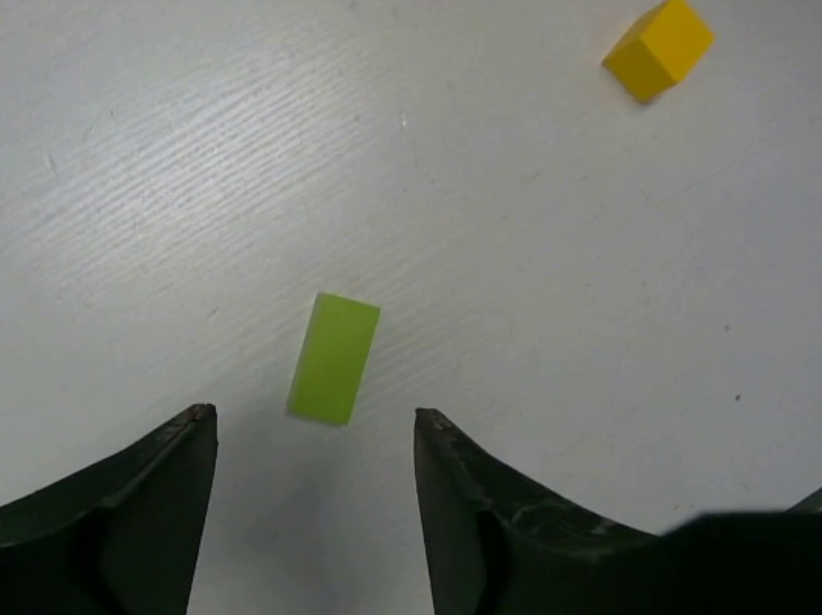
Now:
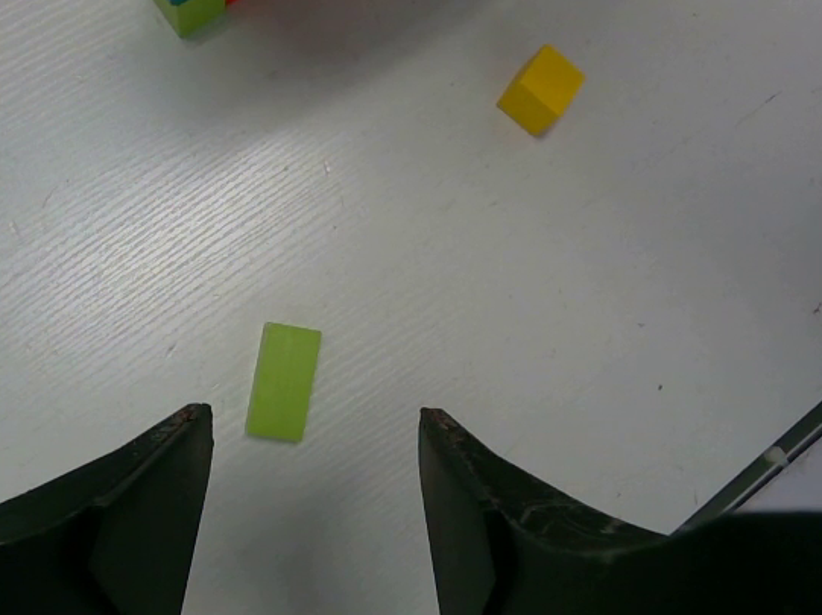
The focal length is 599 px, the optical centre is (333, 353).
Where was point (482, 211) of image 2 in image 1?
[570, 186]
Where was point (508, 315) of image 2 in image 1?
[584, 305]
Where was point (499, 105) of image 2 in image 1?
[605, 63]
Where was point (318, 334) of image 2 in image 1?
[375, 310]
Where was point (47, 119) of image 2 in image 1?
[93, 38]
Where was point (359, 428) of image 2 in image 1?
[409, 415]
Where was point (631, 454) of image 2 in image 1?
[695, 466]
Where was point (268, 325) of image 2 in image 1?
[321, 296]
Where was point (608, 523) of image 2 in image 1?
on the gripper
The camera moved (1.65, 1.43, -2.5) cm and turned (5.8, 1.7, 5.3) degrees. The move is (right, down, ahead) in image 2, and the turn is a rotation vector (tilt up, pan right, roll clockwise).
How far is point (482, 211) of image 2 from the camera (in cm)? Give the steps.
In image 1: (570, 186)
Lens distortion: small
Without the rotation = (570, 186) rotated by (-5.8, -1.7, -5.3) degrees = (531, 232)
Shift in x = 531 − 482 = 49 px
Pixels from centre = 531 − 333 = 198 px
Depth = (focal length × move right − pixels from centre × move ahead) ÷ shift = (599 × 1.65 − 198 × (-2.5)) ÷ 49 = (988.35 − (-495)) ÷ 49 = 1483.35 ÷ 49 = 30.3 cm
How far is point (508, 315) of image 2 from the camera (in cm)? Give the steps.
In image 1: (584, 305)
Lens distortion: small
Without the rotation = (584, 305) rotated by (-5.8, -1.7, -5.3) degrees = (560, 344)
Shift in x = 560 − 508 = 52 px
Pixels from centre = 560 − 333 = 227 px
Depth = (focal length × move right − pixels from centre × move ahead) ÷ shift = (599 × 1.65 − 227 × (-2.5)) ÷ 52 = (988.35 − (-567.5)) ÷ 52 = 1555.85 ÷ 52 = 29.9 cm
